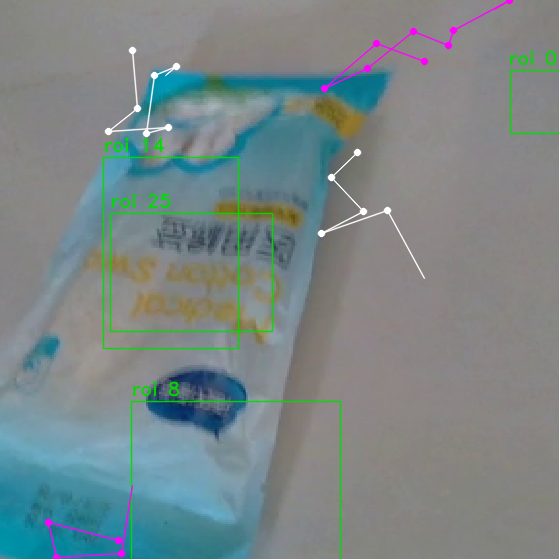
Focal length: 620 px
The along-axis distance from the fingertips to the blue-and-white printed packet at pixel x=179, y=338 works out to 8.1 cm.
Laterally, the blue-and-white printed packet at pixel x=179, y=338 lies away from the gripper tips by 2.2 cm to the left.
